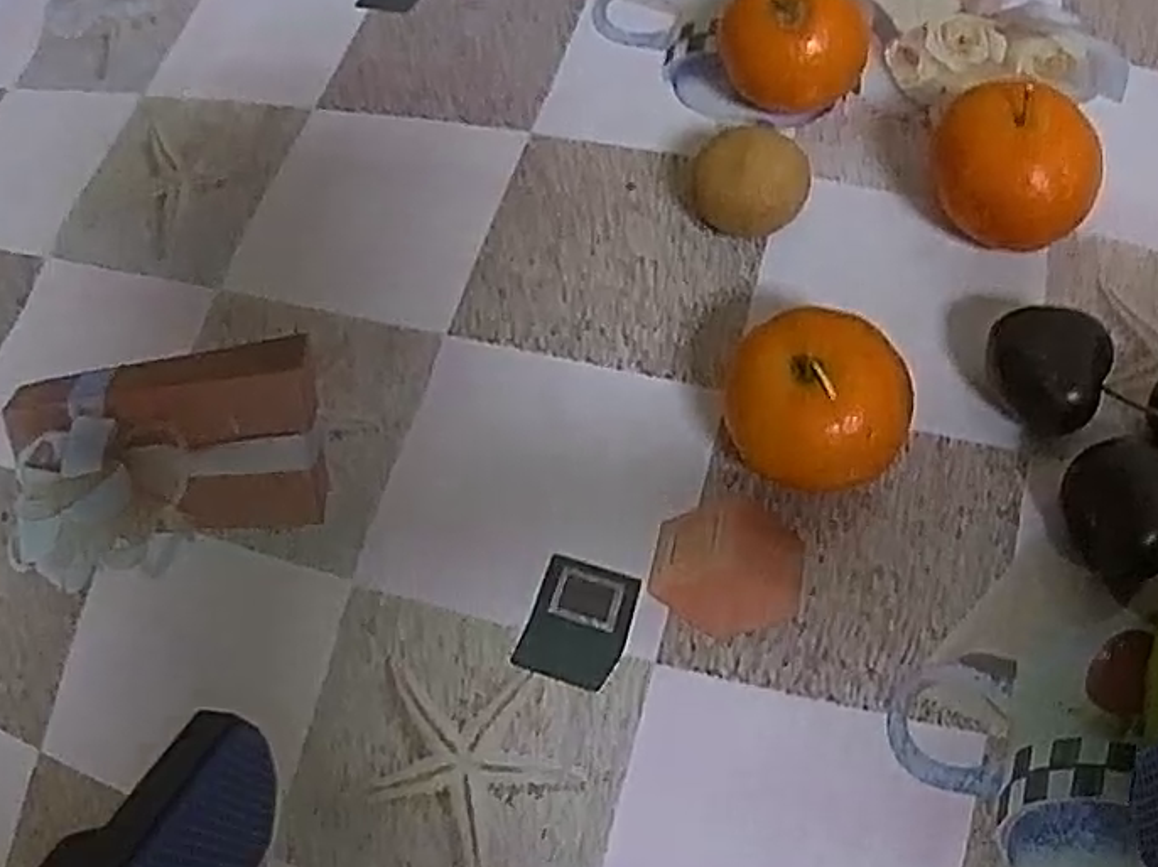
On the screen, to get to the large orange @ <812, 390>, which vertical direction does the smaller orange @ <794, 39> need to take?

down

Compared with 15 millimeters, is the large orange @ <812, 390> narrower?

nope

